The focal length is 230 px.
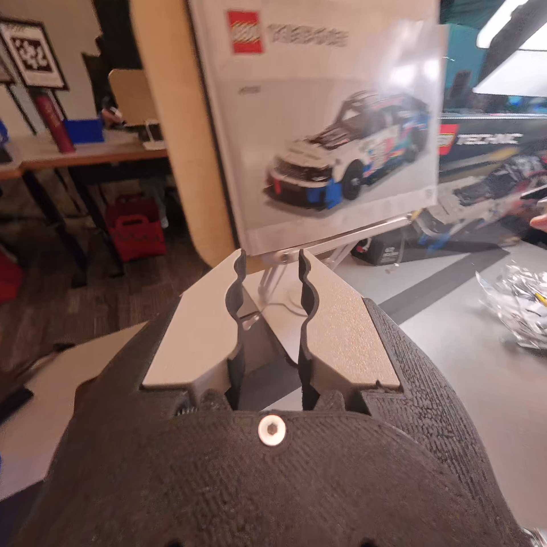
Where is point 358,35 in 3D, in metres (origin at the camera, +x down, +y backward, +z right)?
(-0.216, -0.208, 0.077)

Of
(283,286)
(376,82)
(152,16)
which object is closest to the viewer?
(152,16)

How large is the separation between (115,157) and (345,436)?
136.5cm

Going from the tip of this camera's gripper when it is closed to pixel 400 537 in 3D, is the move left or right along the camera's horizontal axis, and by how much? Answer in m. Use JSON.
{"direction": "right", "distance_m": 0.021}

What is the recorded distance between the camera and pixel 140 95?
1.08 meters

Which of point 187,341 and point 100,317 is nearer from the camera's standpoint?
point 187,341

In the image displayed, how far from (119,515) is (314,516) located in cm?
3.3

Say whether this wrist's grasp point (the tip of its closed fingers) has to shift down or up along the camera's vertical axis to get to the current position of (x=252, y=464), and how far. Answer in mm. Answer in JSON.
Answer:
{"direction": "down", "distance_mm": 52}

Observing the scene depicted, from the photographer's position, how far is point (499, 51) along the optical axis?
0.37 m

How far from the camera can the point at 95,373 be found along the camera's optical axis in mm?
296

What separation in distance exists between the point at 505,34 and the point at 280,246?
51.3cm

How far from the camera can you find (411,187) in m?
0.29

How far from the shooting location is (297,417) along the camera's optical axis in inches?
2.06

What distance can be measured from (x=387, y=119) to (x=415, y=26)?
98mm

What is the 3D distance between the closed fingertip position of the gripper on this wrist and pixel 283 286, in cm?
27.3

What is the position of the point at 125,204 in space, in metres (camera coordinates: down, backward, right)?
(-0.488, -1.635, -1.054)

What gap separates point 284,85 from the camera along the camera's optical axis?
189 millimetres

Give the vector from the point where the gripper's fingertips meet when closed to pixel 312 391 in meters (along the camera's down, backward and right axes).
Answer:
(0.161, -0.131, 0.048)

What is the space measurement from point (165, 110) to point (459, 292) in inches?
20.79

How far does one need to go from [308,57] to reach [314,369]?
24.3 cm

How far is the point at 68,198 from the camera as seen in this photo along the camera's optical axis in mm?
2293

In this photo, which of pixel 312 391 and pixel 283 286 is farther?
pixel 283 286

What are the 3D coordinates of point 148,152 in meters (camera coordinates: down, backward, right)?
(-0.580, -1.102, -0.603)

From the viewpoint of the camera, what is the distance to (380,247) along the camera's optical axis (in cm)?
46.0

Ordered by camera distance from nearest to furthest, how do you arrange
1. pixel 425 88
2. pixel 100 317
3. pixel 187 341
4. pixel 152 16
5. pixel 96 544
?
pixel 96 544, pixel 187 341, pixel 152 16, pixel 425 88, pixel 100 317

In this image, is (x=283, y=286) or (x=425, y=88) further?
(x=283, y=286)

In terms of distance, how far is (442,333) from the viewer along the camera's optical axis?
36.0 centimetres
